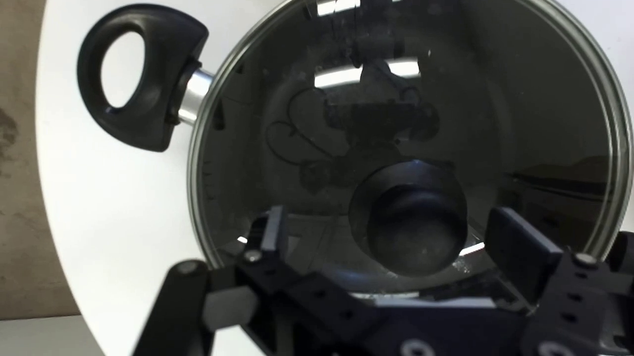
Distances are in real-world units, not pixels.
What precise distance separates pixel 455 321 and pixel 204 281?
67 millimetres

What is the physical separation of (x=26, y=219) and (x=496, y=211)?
4.663 feet

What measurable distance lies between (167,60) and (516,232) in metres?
0.199

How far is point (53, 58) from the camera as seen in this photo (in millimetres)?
312

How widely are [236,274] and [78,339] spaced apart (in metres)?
1.371

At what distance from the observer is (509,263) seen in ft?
0.465

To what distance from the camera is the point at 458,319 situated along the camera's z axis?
92 mm

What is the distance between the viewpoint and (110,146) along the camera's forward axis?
33.2 cm

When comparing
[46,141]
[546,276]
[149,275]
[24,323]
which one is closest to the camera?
[546,276]

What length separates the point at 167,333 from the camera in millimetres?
83

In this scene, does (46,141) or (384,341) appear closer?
(384,341)

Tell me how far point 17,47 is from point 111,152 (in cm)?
98.8

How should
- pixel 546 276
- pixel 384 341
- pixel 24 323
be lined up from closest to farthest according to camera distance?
pixel 384 341 < pixel 546 276 < pixel 24 323

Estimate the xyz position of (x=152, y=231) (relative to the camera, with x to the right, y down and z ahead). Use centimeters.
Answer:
(-16.1, 5.2, 35.6)

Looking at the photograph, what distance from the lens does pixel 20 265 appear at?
1203 mm

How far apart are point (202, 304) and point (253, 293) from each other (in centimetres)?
1.9

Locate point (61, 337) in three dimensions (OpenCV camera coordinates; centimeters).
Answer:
(-82.1, 51.2, 116.9)

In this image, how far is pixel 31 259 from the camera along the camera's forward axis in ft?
3.926

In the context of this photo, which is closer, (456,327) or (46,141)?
(456,327)

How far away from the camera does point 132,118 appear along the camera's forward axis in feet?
0.718

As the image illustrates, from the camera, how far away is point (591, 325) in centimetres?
8.2

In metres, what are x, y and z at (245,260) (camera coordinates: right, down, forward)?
(-0.022, 0.025, 0.112)

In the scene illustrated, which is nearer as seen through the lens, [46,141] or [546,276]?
[546,276]
